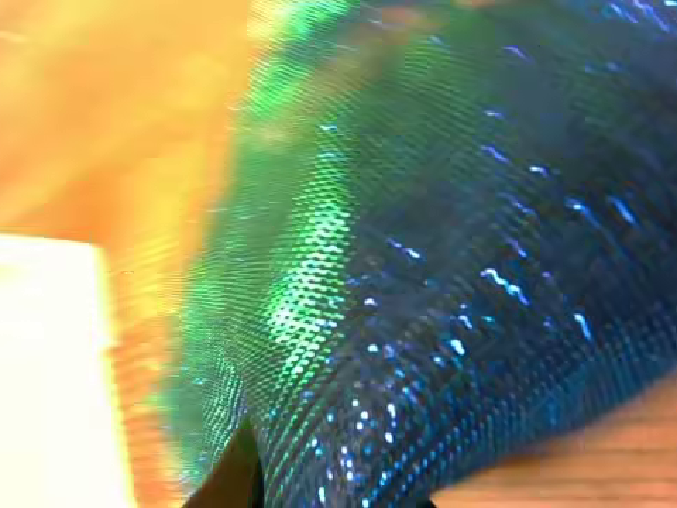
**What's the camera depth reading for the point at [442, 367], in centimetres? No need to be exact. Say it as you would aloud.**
sixteen centimetres

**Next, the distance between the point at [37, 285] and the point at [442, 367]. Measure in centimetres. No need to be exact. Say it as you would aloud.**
twenty-three centimetres

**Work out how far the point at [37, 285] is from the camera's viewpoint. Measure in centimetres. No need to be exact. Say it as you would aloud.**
twenty-five centimetres

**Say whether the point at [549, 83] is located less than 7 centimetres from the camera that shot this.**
no

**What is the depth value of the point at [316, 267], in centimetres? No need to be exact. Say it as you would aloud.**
twenty centimetres

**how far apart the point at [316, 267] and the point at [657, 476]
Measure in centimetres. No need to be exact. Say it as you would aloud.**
fourteen centimetres

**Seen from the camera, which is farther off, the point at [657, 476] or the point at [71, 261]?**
the point at [71, 261]

